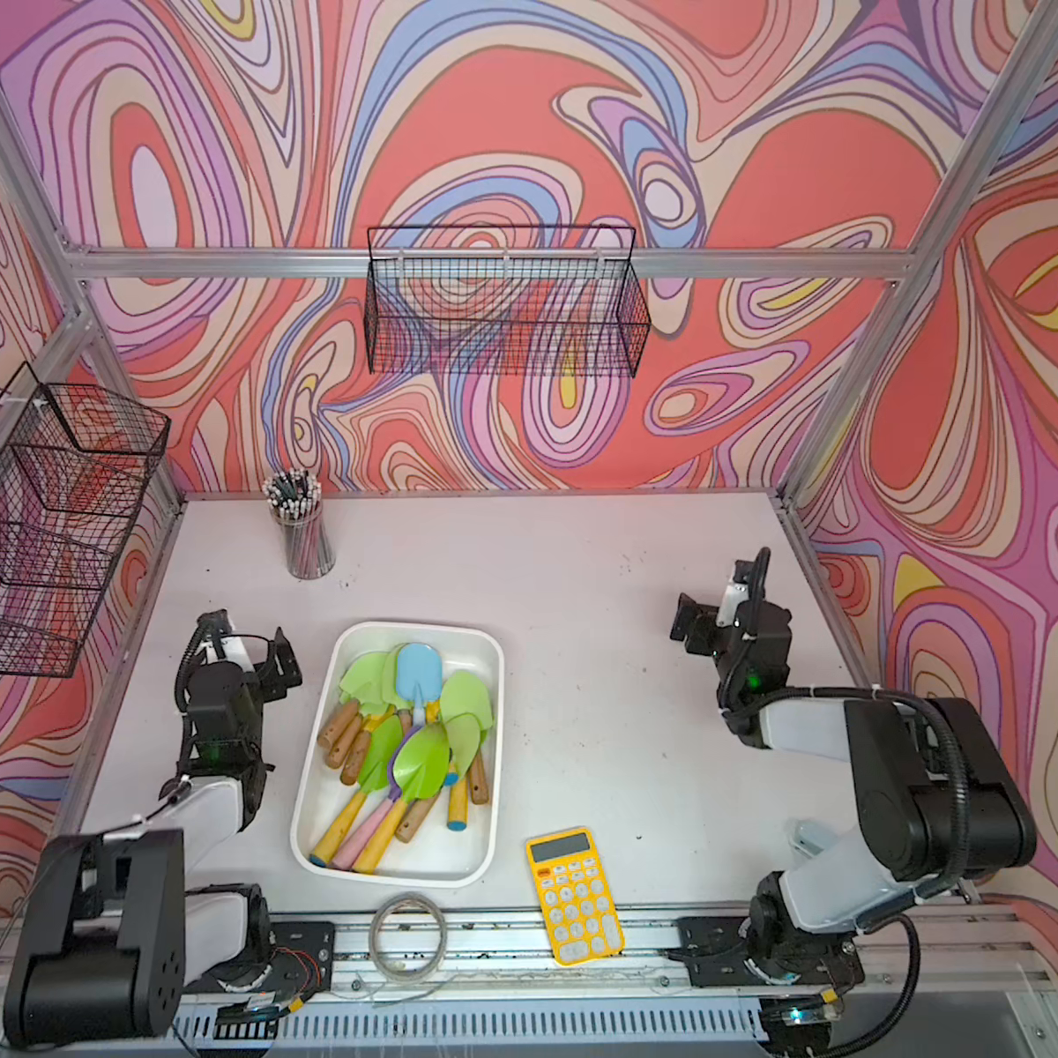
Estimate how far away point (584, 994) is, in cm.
73.2
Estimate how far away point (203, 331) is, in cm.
101.0
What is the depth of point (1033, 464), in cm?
73.6
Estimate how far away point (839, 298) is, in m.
0.97
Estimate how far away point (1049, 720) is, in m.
0.72
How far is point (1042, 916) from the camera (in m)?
0.74
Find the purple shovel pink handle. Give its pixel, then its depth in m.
(348, 854), 0.800 m
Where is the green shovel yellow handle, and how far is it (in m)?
(420, 767), 0.850 m
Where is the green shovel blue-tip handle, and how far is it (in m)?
(464, 740), 0.900 m
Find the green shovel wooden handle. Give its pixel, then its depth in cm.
(369, 685), 94.6 cm
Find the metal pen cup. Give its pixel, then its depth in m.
(294, 495), 0.973 m
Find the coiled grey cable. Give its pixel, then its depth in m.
(377, 912), 0.765 m
